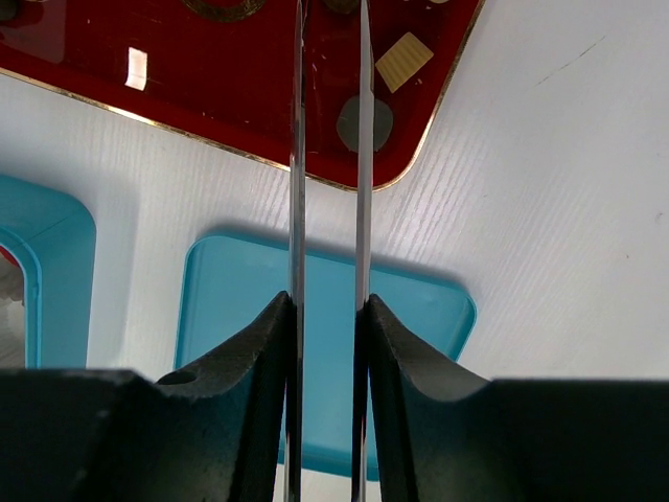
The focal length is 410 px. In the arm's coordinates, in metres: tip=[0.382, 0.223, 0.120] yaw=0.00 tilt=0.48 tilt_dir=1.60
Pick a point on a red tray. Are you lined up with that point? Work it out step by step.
Red tray: pixel (214, 86)
Going straight down, the gripper lands at: (334, 214)
Offset right in the picture ≈ -0.062 m
Offset up in the picture ≈ 0.071 m
Picture right, in the arm's axes = (cos(yaw), sin(yaw)) = (cos(0.00), sin(0.00)) = (1.000, 0.000)
Picture up, in the arm's axes = (-sin(yaw), cos(yaw)) = (0.000, 1.000)
Move = offset right × picture right + offset up × picture up = -0.062 × (1.000, 0.000) + 0.071 × (0.000, 1.000) = (-0.062, 0.071) m
Target = tip + move = (0.382, 0.223) + (-0.062, 0.071) = (0.320, 0.294) m
Distance to move = √((-0.062)² + 0.071²) = 0.094 m
Lined up (within 0.02 m)? 0.094 ≥ 0.02, so no
